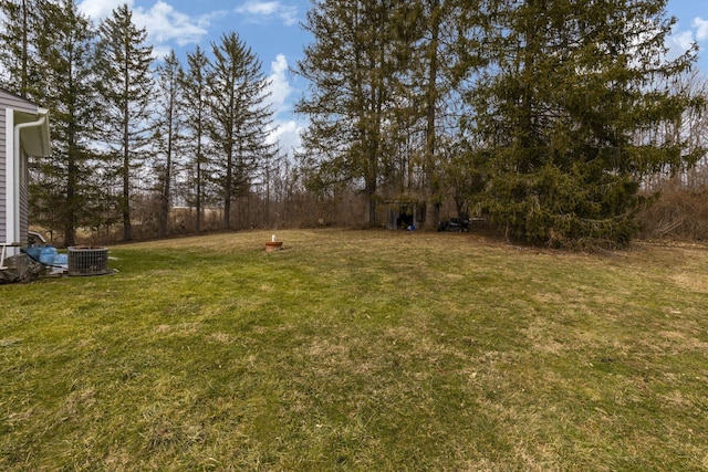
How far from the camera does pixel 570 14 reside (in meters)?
8.72

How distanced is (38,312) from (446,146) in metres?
11.4

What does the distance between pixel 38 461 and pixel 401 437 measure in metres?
1.82

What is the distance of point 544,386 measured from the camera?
229 cm

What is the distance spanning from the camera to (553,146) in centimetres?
868

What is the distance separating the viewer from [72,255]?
5195 millimetres

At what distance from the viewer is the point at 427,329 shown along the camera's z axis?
3248 millimetres

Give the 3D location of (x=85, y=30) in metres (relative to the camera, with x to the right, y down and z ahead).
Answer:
(-12.35, -9.47, 14.55)

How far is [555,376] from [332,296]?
2.64 metres

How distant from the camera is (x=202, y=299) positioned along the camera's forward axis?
410 centimetres

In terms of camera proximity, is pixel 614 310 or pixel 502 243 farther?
pixel 502 243

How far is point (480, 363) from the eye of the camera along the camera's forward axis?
8.55 ft

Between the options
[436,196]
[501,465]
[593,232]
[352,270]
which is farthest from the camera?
[436,196]

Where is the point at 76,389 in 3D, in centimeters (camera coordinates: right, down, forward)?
(-184, 102, 210)

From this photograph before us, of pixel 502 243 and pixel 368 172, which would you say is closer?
pixel 502 243

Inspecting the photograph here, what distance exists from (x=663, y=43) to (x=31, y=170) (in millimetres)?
23171

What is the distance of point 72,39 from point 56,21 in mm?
969

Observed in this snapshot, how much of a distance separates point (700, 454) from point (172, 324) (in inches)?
159

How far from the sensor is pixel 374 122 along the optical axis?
13.2 m

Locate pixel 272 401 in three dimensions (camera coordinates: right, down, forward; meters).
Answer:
(-0.53, 1.08, 2.06)

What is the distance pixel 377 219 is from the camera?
16125 mm

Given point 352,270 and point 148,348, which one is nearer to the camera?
point 148,348

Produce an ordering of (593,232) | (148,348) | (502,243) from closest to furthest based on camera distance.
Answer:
(148,348)
(593,232)
(502,243)
